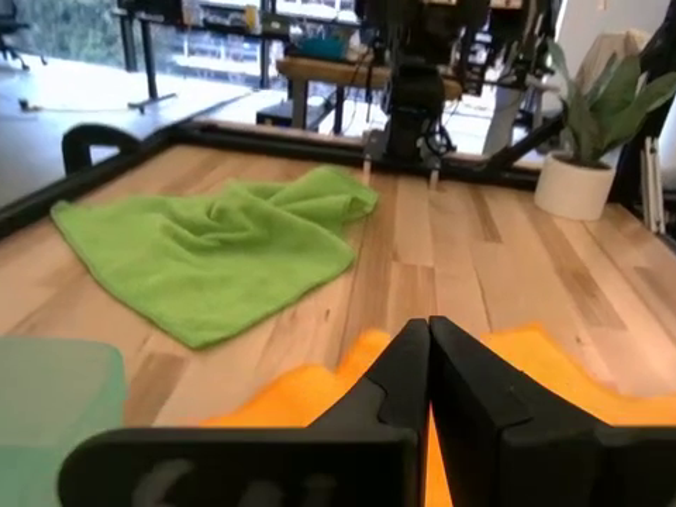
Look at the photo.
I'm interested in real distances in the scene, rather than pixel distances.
**Question:** Checking: how far is point (x=418, y=59) from point (x=99, y=306)?
**Answer:** They're about 490 mm apart.

**Question:** Please tell me the depth of point (x=296, y=151) as seen from the camera.
**Answer:** Around 761 mm.

**Question:** Can you tell how far point (x=214, y=233) is from the camera?
**Answer:** About 452 mm.

**Question:** Say whether point (x=282, y=272) is located less than 640 mm from the camera that shot this. True or false?
**Answer:** True.

**Question:** Is the camera closer to point (x=99, y=306) than to point (x=562, y=116)? True or false?
**Answer:** True.

**Question:** What's the camera's distance to point (x=418, y=59)?
**Answer:** Estimated at 615 mm.

**Question:** Depth estimate for point (x=392, y=179), please.
**Answer:** I'd estimate 713 mm.

